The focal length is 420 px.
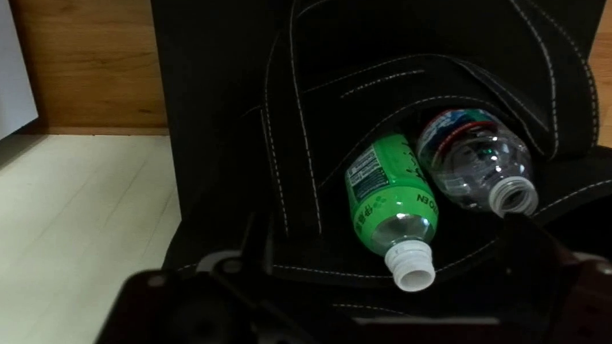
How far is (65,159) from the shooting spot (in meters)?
0.90

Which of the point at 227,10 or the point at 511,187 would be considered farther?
the point at 227,10

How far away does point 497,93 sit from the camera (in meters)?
0.40

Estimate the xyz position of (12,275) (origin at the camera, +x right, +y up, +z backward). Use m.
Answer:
(-0.400, -0.141, -0.570)

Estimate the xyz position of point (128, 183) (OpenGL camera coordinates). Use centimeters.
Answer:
(-34.3, -2.2, -81.3)

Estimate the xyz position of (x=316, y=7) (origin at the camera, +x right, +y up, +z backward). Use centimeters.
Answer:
(1.3, 19.3, -49.7)

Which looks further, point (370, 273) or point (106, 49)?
point (106, 49)

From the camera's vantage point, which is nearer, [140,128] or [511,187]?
[511,187]

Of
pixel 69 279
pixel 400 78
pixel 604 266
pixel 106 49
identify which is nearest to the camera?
pixel 604 266

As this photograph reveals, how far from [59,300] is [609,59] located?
3.991 feet

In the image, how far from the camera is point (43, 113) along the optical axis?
40.05 inches

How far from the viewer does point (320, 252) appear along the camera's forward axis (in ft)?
1.06

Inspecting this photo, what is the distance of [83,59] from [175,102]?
1.839 ft

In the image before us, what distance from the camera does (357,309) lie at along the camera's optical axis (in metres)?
0.31

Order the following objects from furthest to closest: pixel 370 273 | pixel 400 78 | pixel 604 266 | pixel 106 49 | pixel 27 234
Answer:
pixel 106 49 → pixel 27 234 → pixel 400 78 → pixel 370 273 → pixel 604 266

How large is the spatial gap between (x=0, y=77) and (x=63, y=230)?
15.93 inches

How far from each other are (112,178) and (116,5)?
1.256 feet

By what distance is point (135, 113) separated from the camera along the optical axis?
3.367 feet

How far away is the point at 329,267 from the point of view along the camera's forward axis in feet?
1.04

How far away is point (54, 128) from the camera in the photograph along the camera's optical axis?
103.5 centimetres

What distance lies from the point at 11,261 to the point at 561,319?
2.293 ft

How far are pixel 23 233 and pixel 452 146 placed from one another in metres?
0.66

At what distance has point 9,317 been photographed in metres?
0.50
